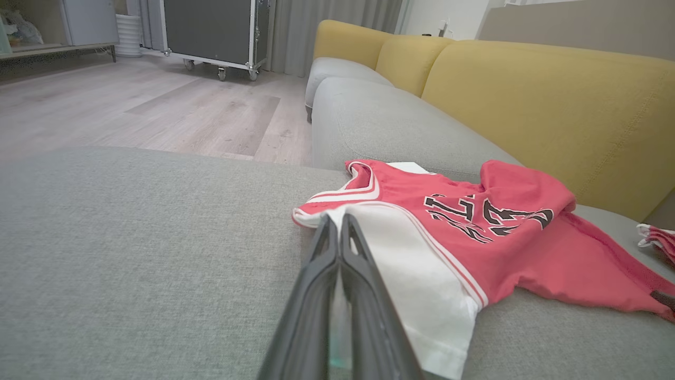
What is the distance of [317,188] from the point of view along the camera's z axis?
12.31 inches

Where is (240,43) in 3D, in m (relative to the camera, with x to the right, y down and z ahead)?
(-0.802, -1.314, 2.114)

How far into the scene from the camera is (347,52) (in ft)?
8.06

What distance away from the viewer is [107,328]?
0.447 feet

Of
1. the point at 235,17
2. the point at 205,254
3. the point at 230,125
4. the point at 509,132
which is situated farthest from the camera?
the point at 235,17

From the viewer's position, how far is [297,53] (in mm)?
3144

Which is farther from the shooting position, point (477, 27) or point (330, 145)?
point (477, 27)

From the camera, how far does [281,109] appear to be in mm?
1881

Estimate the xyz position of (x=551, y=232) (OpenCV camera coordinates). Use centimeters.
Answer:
(25.1, 3.7, 29.3)

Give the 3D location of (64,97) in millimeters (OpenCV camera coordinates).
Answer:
(-1482, -564, 1319)

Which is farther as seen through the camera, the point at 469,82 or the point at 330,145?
the point at 469,82

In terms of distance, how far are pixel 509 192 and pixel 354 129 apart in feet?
1.31

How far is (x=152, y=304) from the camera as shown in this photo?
0.15m

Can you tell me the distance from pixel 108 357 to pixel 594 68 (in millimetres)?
1015

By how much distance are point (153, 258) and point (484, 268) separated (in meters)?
0.24

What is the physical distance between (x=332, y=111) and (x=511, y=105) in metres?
0.60

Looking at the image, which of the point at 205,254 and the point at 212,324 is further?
the point at 205,254

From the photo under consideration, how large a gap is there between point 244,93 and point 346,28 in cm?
115.8

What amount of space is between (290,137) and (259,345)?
4.597 ft

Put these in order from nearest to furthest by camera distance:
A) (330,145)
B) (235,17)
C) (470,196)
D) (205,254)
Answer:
(205,254) < (470,196) < (330,145) < (235,17)

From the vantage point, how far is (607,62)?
1.988 ft

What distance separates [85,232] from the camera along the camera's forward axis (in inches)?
7.43

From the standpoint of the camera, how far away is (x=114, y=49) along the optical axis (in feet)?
7.01
